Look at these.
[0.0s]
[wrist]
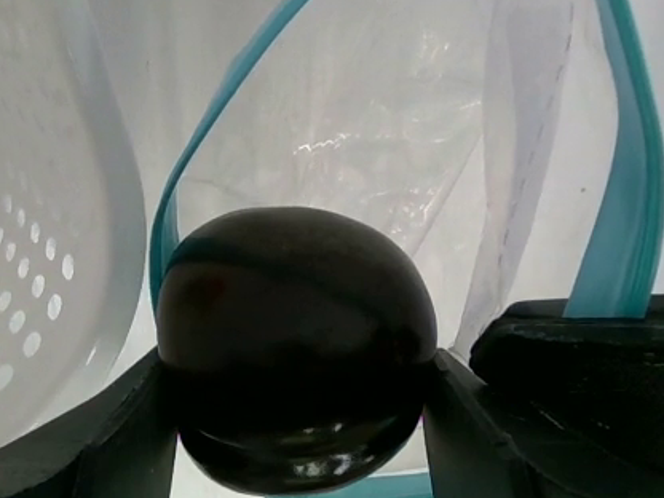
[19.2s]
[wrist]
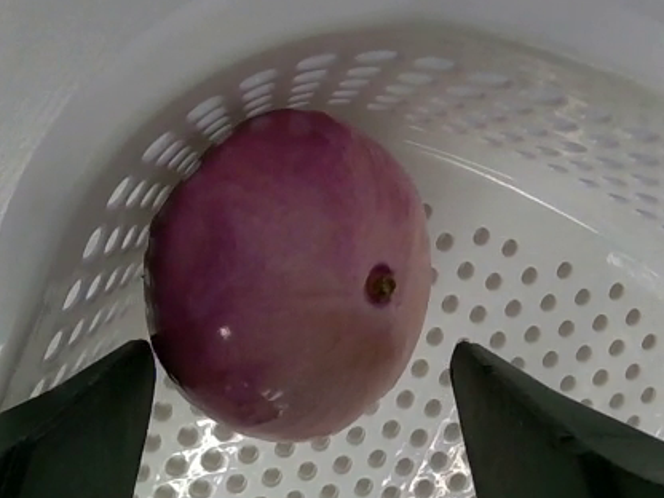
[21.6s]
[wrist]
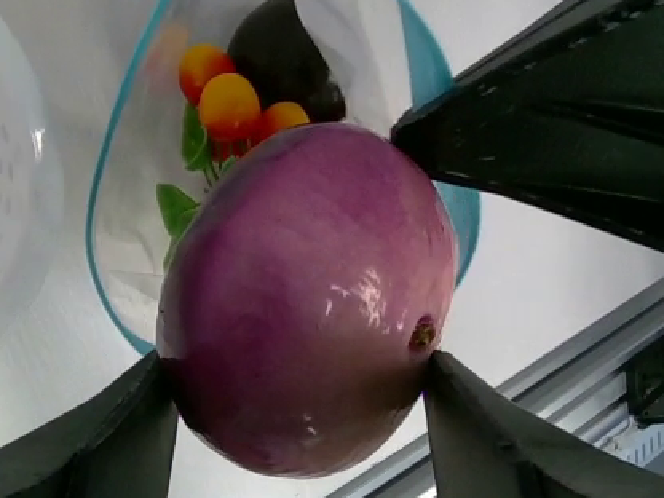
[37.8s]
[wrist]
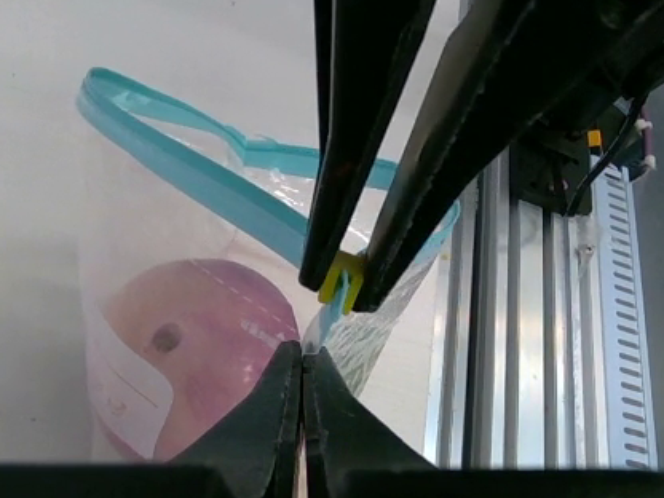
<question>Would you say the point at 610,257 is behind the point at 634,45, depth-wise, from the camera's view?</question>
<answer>yes</answer>
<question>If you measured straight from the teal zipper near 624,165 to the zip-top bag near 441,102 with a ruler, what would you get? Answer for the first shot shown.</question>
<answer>I'd say 21.4 centimetres.</answer>
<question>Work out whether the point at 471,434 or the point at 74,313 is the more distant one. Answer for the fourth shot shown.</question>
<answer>I'd go with the point at 471,434.</answer>
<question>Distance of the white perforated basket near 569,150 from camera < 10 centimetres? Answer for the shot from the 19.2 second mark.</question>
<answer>no</answer>
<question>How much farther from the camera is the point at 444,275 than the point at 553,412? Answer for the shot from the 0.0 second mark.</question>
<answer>Looks like 23.8 centimetres.</answer>
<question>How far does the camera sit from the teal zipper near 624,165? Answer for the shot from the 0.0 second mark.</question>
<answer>Close to 9.9 centimetres.</answer>
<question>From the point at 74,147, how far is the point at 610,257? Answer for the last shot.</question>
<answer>I'd say 39.7 centimetres.</answer>
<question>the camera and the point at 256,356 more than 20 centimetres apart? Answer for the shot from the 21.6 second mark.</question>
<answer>no</answer>
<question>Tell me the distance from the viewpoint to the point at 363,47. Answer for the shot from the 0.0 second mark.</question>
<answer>Looks like 27.3 centimetres.</answer>
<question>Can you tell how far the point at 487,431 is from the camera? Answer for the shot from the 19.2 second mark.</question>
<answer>12.1 centimetres or so.</answer>
